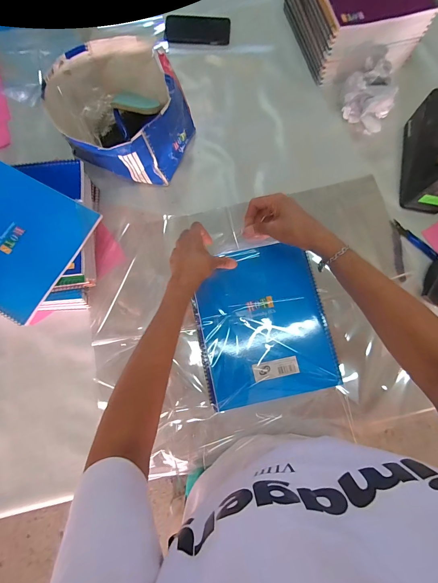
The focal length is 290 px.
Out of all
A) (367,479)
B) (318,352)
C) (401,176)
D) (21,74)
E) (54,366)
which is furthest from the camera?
(21,74)

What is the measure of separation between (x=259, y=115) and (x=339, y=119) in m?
0.181

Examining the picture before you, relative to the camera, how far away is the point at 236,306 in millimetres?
487

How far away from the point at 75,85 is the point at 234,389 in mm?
620

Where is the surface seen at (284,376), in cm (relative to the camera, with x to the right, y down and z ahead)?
(10.4, 13.4, 46.2)

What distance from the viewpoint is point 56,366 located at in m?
0.525

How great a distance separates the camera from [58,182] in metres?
0.475

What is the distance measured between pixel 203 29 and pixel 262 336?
0.697m

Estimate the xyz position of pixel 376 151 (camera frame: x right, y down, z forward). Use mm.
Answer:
(326, -291, 608)

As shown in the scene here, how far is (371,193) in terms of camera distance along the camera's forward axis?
58.4 cm

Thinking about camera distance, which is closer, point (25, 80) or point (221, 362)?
point (221, 362)

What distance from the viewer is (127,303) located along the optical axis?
565mm

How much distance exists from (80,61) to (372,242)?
2.037 ft

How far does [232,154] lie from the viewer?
0.605 meters

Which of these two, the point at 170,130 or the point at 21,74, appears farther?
the point at 21,74

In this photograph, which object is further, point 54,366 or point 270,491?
point 54,366

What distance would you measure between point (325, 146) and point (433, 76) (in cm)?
28.0

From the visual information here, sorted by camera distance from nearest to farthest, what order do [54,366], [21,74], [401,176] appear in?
[54,366], [401,176], [21,74]

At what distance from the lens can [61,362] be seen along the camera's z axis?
1.729 feet

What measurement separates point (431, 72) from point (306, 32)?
11.33 inches

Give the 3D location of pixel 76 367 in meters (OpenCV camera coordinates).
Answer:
(-0.255, 0.137, 0.525)

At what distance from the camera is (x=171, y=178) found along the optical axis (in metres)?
0.590

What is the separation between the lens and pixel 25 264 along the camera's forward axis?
511 millimetres
